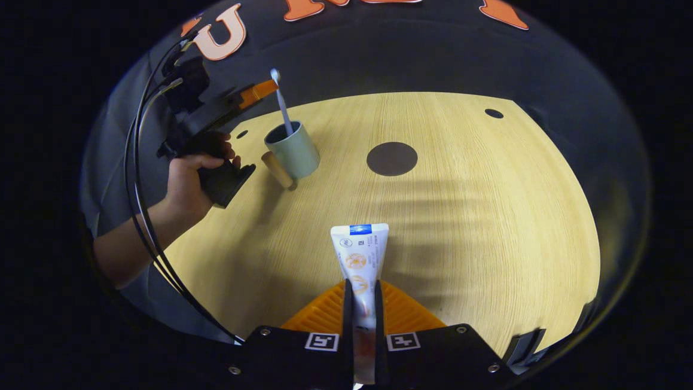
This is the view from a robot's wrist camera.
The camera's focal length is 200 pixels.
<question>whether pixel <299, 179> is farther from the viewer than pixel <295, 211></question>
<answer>yes</answer>
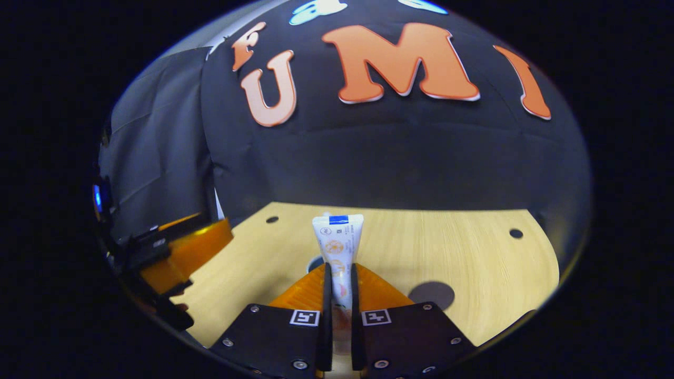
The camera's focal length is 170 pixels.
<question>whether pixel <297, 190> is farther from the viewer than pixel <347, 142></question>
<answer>yes</answer>
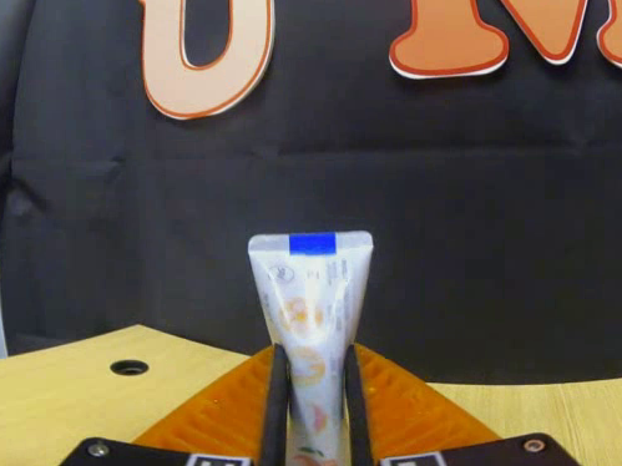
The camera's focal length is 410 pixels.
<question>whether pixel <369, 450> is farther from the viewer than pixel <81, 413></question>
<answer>no</answer>
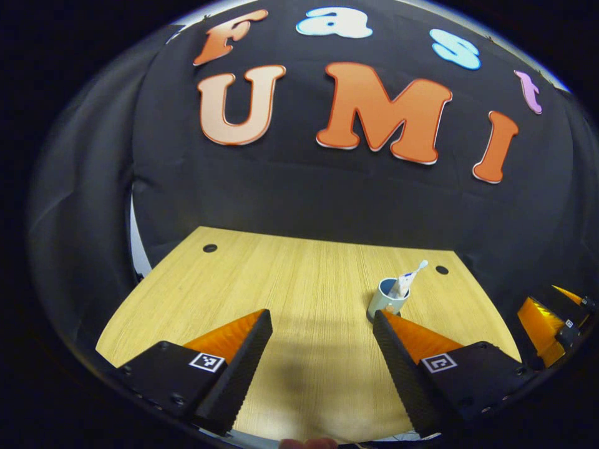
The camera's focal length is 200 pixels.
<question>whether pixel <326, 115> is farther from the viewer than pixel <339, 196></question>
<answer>no</answer>
